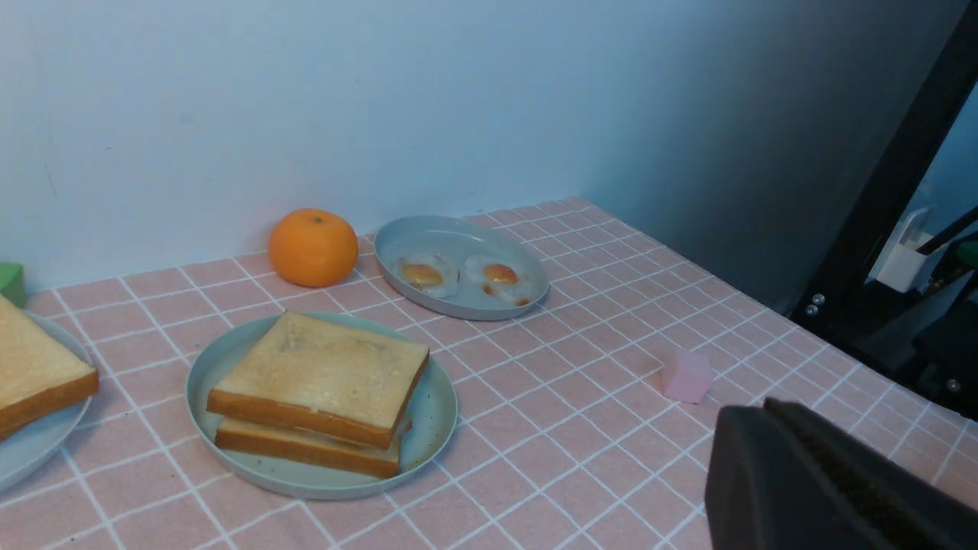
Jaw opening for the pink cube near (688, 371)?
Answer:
4.4 centimeters
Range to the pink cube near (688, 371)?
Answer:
61.5 centimeters
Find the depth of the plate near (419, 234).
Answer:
75.6 centimeters
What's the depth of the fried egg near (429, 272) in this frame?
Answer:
69.7 centimeters
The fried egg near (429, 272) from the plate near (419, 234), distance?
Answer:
7.5 centimeters
